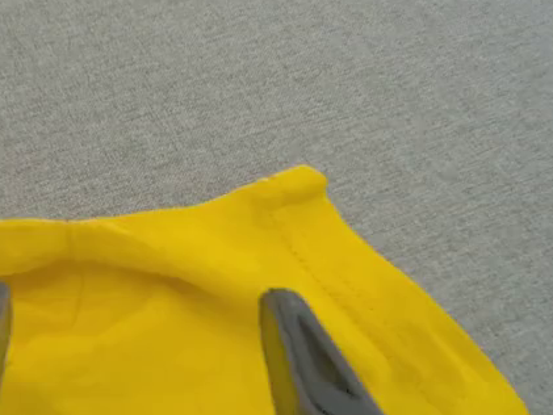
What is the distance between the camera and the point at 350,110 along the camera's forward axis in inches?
8.63

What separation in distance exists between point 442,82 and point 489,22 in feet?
0.127

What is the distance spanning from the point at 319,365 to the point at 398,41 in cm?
17.4

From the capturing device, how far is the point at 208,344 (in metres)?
0.158

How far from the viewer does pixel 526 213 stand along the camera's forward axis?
0.207 m

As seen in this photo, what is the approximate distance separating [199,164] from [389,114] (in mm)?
64

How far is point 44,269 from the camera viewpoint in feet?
0.517

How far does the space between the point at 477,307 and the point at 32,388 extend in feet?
0.384

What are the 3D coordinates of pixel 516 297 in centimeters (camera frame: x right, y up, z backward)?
(6.2, -2.4, -19.1)

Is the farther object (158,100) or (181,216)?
(158,100)

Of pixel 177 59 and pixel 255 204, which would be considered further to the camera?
pixel 177 59

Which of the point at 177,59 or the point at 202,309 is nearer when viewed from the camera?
the point at 202,309

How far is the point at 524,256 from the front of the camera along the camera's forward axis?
0.651ft

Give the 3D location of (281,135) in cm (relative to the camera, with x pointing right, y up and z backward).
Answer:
(0.1, 2.2, -20.8)

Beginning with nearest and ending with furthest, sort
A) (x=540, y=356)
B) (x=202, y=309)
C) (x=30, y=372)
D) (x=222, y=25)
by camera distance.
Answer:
(x=30, y=372) → (x=202, y=309) → (x=540, y=356) → (x=222, y=25)

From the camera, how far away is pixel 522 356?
0.597ft

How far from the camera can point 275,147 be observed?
20.5 cm

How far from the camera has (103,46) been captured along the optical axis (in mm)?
222

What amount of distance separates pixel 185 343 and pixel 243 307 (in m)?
0.017

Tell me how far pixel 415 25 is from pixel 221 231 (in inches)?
4.86

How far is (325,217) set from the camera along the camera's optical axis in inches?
7.09

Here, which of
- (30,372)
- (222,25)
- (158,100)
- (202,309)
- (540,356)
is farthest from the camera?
(222,25)

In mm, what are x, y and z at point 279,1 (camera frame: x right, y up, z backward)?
(0, 75, -249)
